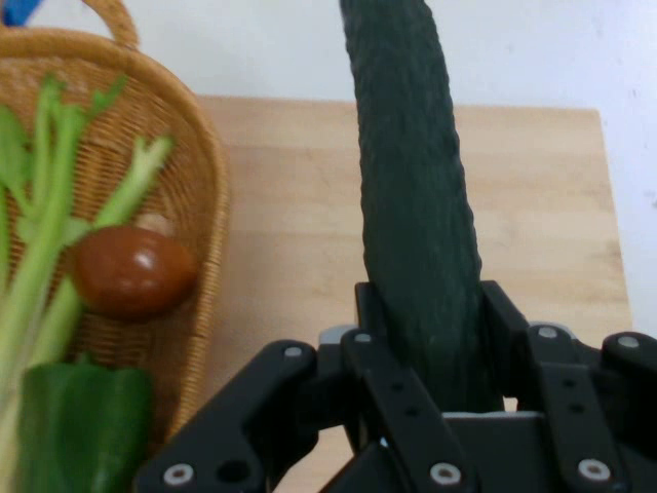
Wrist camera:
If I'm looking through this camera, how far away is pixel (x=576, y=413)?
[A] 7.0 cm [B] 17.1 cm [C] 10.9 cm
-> C
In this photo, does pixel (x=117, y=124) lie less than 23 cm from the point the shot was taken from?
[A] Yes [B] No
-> B
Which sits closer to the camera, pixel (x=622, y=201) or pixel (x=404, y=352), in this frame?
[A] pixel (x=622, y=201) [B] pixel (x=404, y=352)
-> B
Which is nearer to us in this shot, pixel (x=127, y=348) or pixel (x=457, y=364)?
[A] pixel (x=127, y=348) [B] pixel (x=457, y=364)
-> B
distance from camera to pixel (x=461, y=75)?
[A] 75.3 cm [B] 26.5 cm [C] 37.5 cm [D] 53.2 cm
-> D
